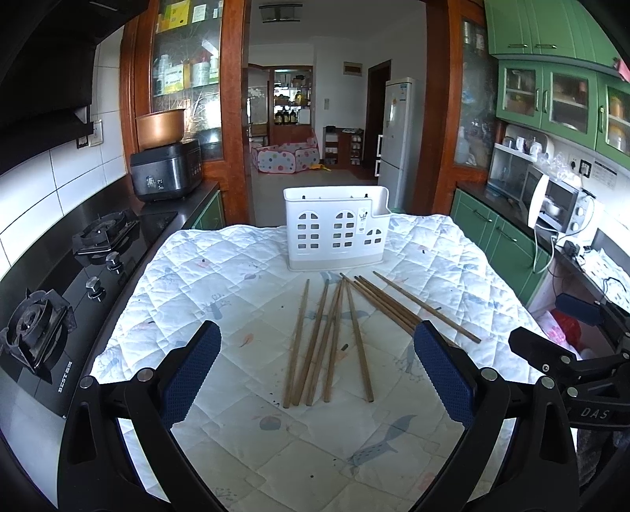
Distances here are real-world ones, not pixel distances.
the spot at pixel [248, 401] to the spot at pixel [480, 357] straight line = 12.9 inches
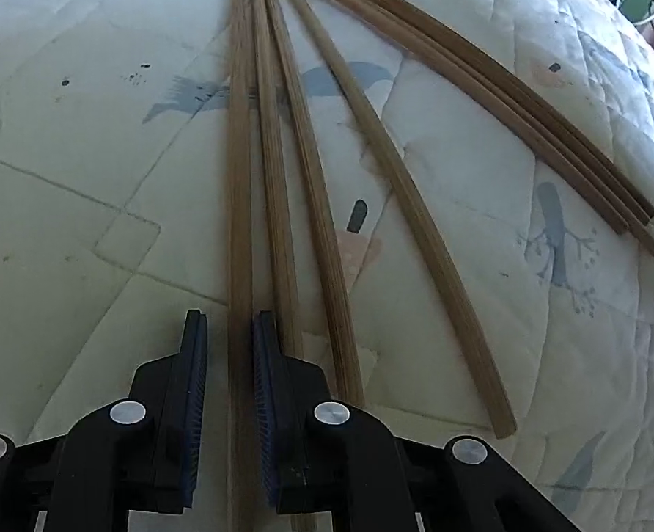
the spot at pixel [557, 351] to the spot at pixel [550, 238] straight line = 1.9 inches
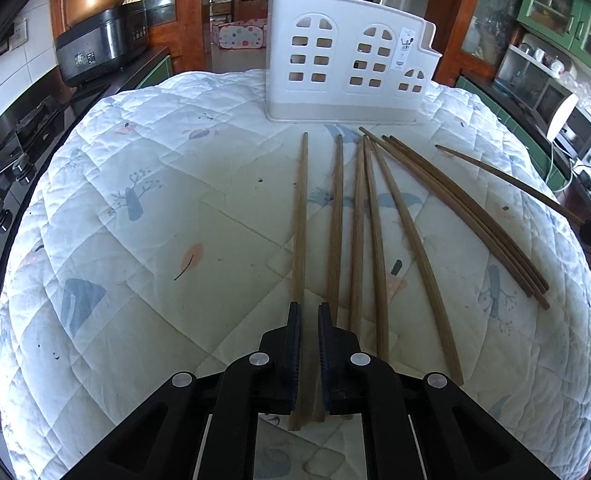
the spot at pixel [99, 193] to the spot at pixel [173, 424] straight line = 8.8 inches
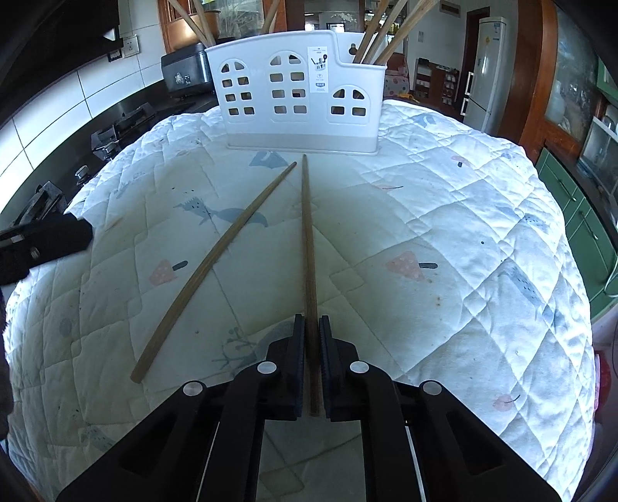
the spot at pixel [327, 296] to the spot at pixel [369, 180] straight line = 5.1 inches
